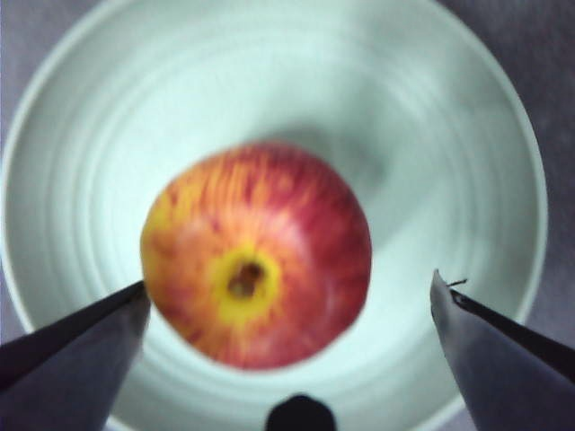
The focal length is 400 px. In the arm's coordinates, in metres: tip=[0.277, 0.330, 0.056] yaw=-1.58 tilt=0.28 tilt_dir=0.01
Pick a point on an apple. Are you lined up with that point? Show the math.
Apple: pixel (256, 244)
Going straight down, the gripper lands at: (294, 292)
Offset right in the image ≈ -0.010 m
Offset up in the image ≈ 0.021 m
Image right, in the arm's axes = (cos(yaw), sin(yaw)) = (cos(-1.58), sin(-1.58)) = (-0.009, -1.000)
Image up, in the arm's axes = (-sin(yaw), cos(yaw)) = (1.000, -0.009)
Move = offset right · image right + offset up · image up = -0.010 · (-0.009, -1.000) + 0.021 · (1.000, -0.009) = (0.021, 0.010) m
New position = tip + move = (0.277, 0.330) + (0.021, 0.010) = (0.298, 0.340) m
Length of the move = √(0.021² + 0.010²) = 0.023 m
Lined up (within 0.02 m)? 0.023 ≥ 0.02, so no
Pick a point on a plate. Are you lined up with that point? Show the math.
Plate: pixel (384, 85)
Going straight down, the gripper lands at: (294, 292)
Offset right in the image ≈ 0.034 m
Offset up in the image ≈ 0.074 m
Image right, in the arm's axes = (cos(yaw), sin(yaw)) = (cos(-1.58), sin(-1.58)) = (-0.009, -1.000)
Image up, in the arm's axes = (-sin(yaw), cos(yaw)) = (1.000, -0.009)
Move = offset right · image right + offset up · image up = 0.034 · (-0.009, -1.000) + 0.074 · (1.000, -0.009) = (0.074, -0.035) m
New position = tip + move = (0.277, 0.330) + (0.074, -0.035) = (0.351, 0.295) m
Length of the move = √(0.074² + (-0.035)²) = 0.082 m
Lined up (within 0.02 m)? 0.082 ≥ 0.02, so no
